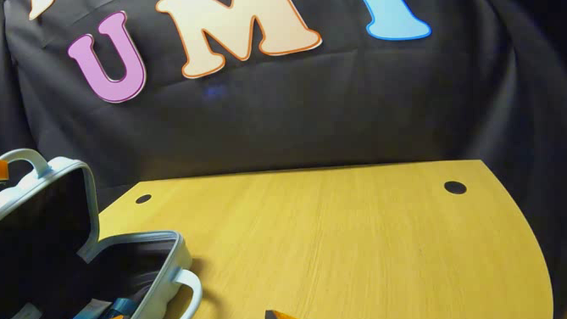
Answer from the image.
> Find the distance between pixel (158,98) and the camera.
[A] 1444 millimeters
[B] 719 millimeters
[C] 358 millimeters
B
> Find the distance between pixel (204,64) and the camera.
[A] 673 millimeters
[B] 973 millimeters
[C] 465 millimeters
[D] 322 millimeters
A
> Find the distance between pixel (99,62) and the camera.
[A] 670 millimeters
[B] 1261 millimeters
A
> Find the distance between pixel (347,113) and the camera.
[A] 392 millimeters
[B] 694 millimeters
B
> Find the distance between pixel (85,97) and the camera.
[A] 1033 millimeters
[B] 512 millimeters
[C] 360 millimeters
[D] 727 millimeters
D
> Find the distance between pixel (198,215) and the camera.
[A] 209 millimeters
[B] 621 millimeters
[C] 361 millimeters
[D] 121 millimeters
B
